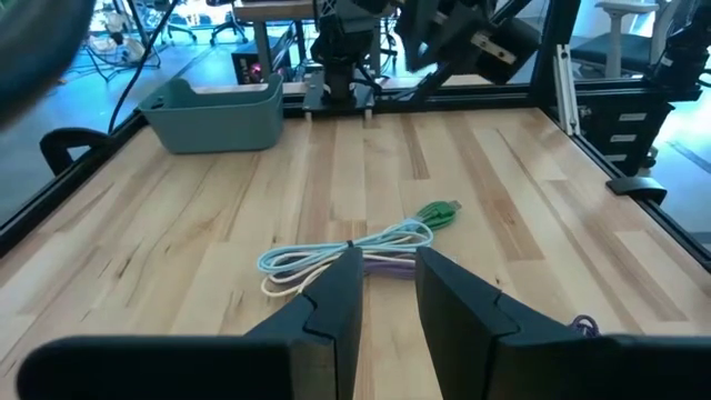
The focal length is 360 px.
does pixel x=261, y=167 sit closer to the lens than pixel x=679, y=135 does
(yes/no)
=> Yes
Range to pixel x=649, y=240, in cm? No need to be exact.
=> 38 cm
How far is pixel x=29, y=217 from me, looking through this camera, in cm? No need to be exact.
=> 45 cm
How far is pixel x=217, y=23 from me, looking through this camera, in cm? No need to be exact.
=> 459 cm
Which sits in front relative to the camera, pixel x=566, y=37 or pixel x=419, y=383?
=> Pixel x=419, y=383
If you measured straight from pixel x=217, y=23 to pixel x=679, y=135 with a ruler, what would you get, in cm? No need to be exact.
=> 487 cm
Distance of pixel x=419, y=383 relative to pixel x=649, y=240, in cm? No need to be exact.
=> 30 cm
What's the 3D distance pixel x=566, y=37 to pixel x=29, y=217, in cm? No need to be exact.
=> 82 cm
